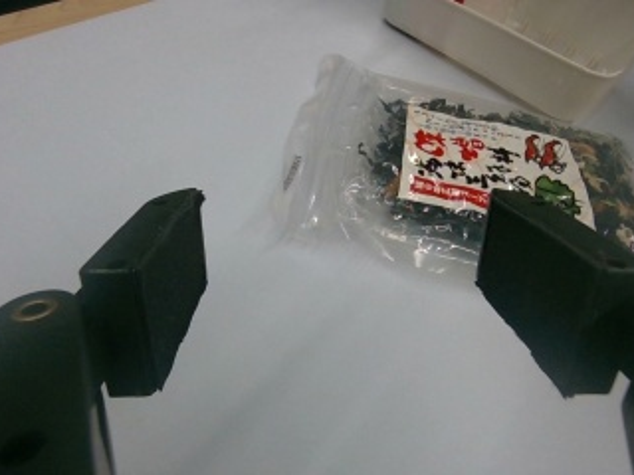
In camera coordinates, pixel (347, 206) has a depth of 259 millimeters.
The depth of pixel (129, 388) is 79 millimeters.
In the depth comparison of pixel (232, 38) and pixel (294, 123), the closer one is pixel (294, 123).
